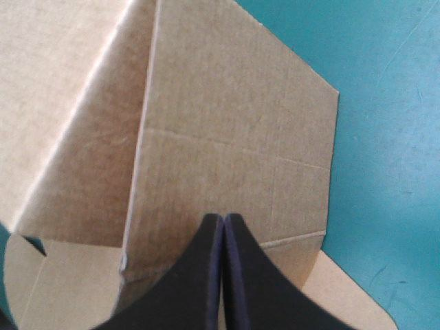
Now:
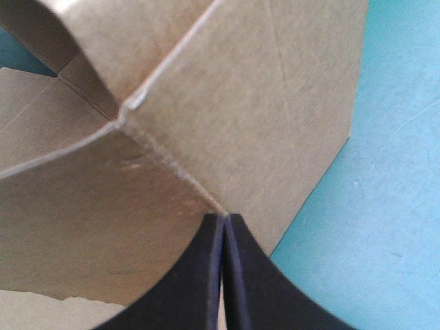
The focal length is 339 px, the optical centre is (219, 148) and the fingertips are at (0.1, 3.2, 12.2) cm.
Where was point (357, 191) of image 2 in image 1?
[358, 144]
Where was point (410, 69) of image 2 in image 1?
[382, 2]
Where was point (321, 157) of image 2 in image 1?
[318, 134]
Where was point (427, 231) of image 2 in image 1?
[431, 163]
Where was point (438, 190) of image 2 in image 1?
[433, 121]
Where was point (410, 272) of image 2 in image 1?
[422, 205]
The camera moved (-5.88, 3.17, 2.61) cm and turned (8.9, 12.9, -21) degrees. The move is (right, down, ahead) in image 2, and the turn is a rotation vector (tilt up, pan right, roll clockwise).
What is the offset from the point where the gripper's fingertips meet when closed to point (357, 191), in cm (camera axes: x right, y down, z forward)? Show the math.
In image 1: (358, 144)
Lens distortion: small
With the camera's turn undone = (358, 144) rotated by (-8.9, -12.9, 21) degrees = (262, 229)
Shift in x = 262 - 357 = -95 px
Pixels from centre = 262 - 219 = 43 px
Depth = (focal length * move right - pixels from centre * move ahead) / shift = (339 * (-5.88) - 43 * 2.61) / (-95) = (-1993.32 - 112.23) / (-95) = -2105.55 / (-95) = 22.2 cm
Right of the camera = (x - centre x) * depth / focal length = (357 - 219) * 22.2 / 339 = 9.0 cm
Down from the camera = (y - centre y) * depth / focal length = (191 - 148) * 22.2 / 339 = 2.8 cm
Offset = (right, down, depth) - fingertips = (9.0, 2.8, 22.2) - (0.1, 3.2, 12.2) = (8.9, -0.4, 10.0) cm
Would the fingertips close on that exact spot? no
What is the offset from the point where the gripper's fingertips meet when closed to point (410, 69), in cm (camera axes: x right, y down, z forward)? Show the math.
In image 1: (382, 2)
Lens distortion: small
With the camera's turn undone = (382, 2) rotated by (-8.9, -12.9, 21) degrees = (319, 115)
Shift in x = 319 - 410 = -91 px
Pixels from centre = 319 - 219 = 100 px
Depth = (focal length * move right - pixels from centre * move ahead) / shift = (339 * (-5.88) - 100 * 2.61) / (-91) = (-1993.32 - 261) / (-91) = -2254.32 / (-91) = 24.8 cm
Right of the camera = (x - centre x) * depth / focal length = (410 - 219) * 24.8 / 339 = 14.0 cm
Down from the camera = (y - centre y) * depth / focal length = (69 - 148) * 24.8 / 339 = -5.8 cm
Offset = (right, down, depth) - fingertips = (14.0, -5.8, 24.8) - (0.1, 3.2, 12.2) = (13.9, -9.0, 12.6) cm
Would the fingertips close on that exact spot? no
